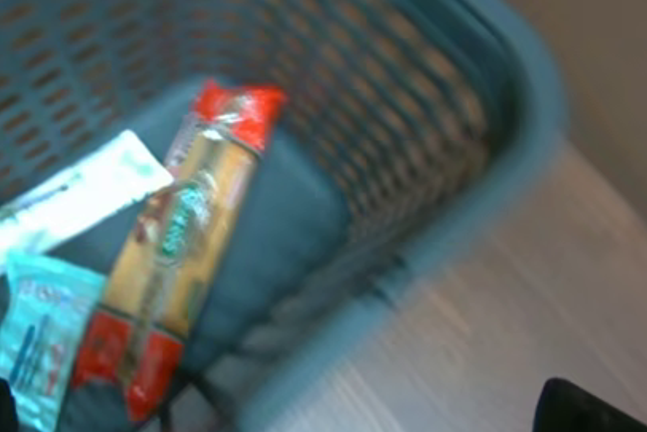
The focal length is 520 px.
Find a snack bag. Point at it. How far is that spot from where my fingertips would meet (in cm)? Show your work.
Where the fingertips would meet: at (261, 407), depth ≈ 9.5 cm
Snack bag: at (163, 271), depth ≈ 43.4 cm
Ahead = object depth - fingertip depth = 43.4 - 9.5 = 33.9 cm
Right of the fingertips ≈ -8.5 cm
Down from the fingertips ≈ 0.6 cm
Straight-line distance = √(ahead² + right² + down²) = √(33.9² + (-8.5)² + 0.6²) = 35.0 cm
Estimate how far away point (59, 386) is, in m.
0.410
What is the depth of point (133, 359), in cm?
41.8
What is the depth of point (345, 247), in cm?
46.7
